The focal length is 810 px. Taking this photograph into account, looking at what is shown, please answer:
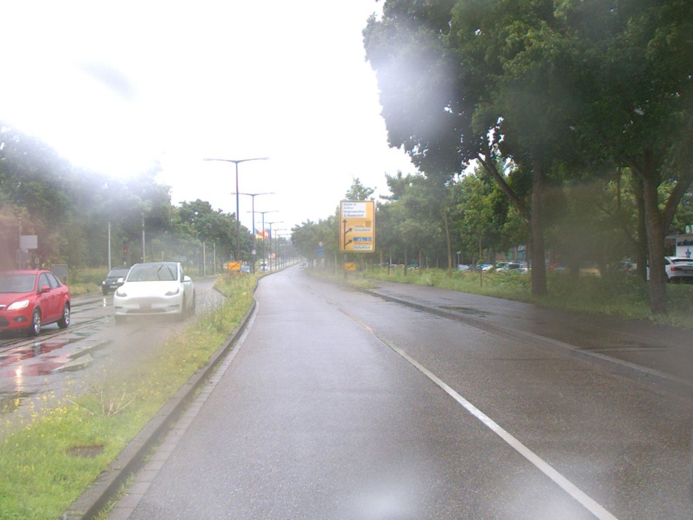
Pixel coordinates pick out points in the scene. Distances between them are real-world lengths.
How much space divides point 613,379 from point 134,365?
21.8 ft

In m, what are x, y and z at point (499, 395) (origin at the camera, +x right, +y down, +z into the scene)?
(1.89, 1.59, 10.04)

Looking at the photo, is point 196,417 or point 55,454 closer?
point 55,454

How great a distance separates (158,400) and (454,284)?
125ft

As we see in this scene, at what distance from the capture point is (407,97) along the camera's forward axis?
1058 inches

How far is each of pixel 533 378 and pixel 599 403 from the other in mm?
2121

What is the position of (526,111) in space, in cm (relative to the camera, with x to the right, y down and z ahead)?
(495, -390, 2251)

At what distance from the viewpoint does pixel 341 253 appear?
6979 centimetres

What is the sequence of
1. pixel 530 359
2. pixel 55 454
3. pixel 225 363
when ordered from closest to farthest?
1. pixel 55 454
2. pixel 225 363
3. pixel 530 359

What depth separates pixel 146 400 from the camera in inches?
315

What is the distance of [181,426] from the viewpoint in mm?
7527

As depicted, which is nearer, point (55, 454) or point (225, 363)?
point (55, 454)

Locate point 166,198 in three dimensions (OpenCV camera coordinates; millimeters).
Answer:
(-14946, -4843, 66723)

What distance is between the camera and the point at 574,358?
1452 centimetres

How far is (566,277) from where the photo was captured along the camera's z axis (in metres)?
48.0

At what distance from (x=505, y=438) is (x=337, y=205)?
6265 cm

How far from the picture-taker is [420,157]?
32162 millimetres

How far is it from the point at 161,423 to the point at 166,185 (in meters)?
63.2

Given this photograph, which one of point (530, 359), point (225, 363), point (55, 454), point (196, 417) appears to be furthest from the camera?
point (530, 359)

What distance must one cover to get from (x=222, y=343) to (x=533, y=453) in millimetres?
8127

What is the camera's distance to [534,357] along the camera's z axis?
1442 cm

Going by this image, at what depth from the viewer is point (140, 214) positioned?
65205mm

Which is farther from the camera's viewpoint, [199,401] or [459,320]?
[459,320]
